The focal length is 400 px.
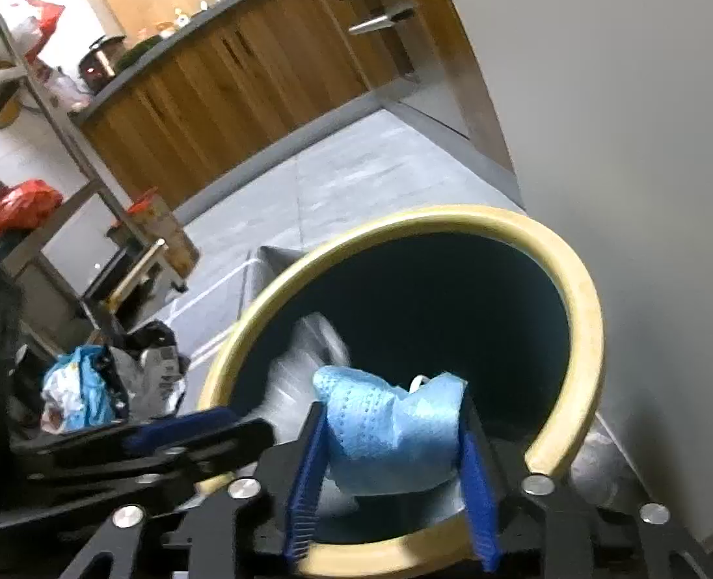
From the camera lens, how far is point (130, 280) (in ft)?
2.72

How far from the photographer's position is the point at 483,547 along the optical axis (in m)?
0.07

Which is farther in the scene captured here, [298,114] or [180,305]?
[298,114]

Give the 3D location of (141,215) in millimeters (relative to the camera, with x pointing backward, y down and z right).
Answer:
(-1121, -238, -680)

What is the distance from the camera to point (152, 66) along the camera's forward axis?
4.515ft

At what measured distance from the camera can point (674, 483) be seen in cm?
22.0

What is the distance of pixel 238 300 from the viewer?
417 mm

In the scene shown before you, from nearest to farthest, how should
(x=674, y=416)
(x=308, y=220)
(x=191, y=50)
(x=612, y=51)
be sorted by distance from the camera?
(x=612, y=51) → (x=674, y=416) → (x=308, y=220) → (x=191, y=50)

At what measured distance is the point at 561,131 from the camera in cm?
20.4

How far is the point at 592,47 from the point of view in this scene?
0.13 meters

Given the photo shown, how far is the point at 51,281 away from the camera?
3.302 feet

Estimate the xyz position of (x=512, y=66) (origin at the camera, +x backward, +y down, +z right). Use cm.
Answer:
(-21.3, -14.4, 9.5)

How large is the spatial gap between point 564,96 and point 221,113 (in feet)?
5.56

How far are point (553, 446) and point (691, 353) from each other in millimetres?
117

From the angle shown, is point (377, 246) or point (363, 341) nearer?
point (377, 246)

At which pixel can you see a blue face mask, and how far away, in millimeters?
(385,429), 111 millimeters

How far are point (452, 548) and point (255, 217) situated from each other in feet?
4.39

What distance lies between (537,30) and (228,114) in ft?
5.52
